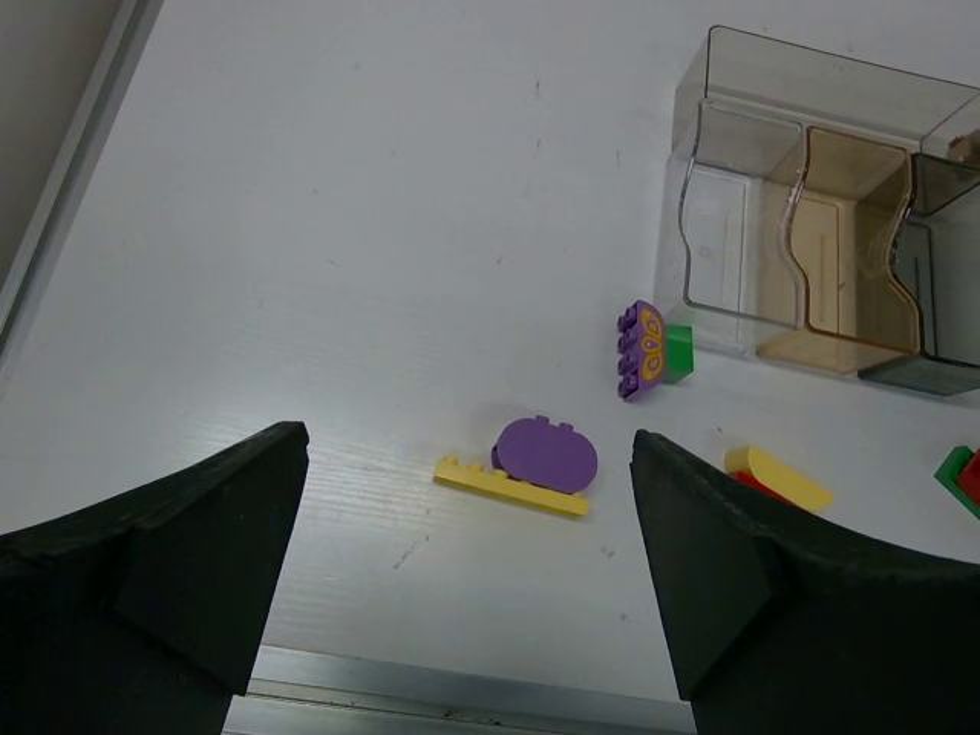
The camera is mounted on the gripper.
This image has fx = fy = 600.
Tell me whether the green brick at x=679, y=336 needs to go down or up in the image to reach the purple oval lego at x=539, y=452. down
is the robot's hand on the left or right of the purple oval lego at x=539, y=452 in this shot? left
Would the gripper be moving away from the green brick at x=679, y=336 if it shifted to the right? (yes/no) no
